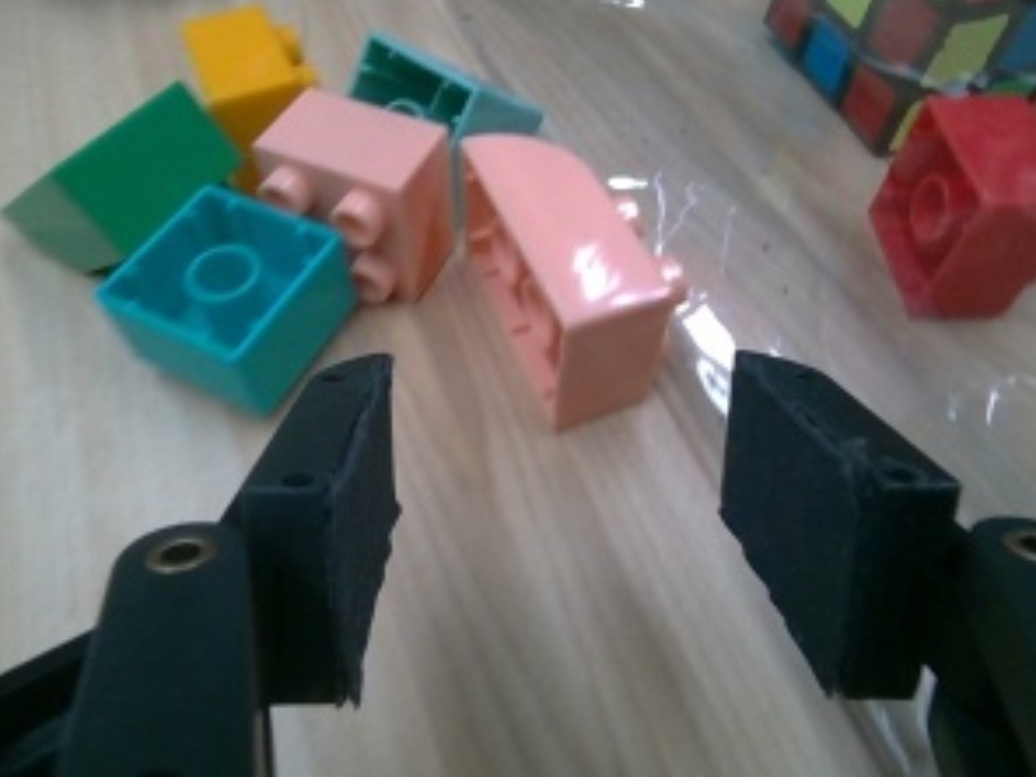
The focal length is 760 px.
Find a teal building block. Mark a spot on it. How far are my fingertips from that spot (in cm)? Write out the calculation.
Where the fingertips would meet: pixel (556, 402), depth ≈ 11.2 cm
Teal building block: pixel (225, 299), depth ≈ 13.3 cm
Forward = object depth − fingertip depth = 13.3 − 11.2 = 2.1 cm
Right of the fingertips ≈ -5.6 cm
Down from the fingertips ≈ -1.7 cm
Straight-line distance = √(forward² + right² + down²) = √(2.1² + (-5.6)² + (-1.7)²) = 6.2 cm
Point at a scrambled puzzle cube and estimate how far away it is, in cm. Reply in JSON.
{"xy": [911, 15], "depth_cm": 15.9}
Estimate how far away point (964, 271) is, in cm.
14.3
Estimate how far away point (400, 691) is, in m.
0.12
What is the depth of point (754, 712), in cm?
11.4
